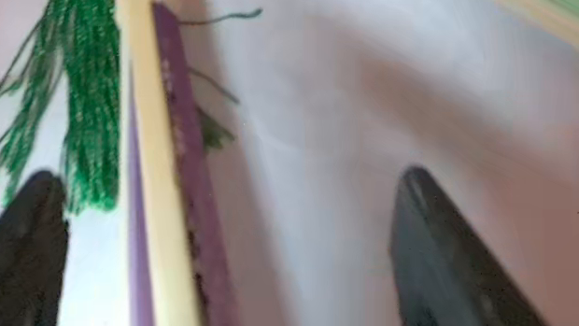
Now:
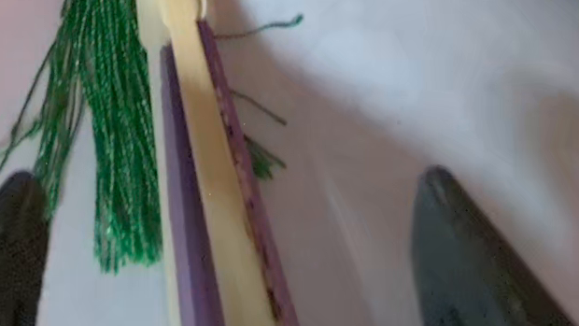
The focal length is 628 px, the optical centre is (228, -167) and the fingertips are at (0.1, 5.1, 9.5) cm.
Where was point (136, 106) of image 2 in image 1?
[107, 77]
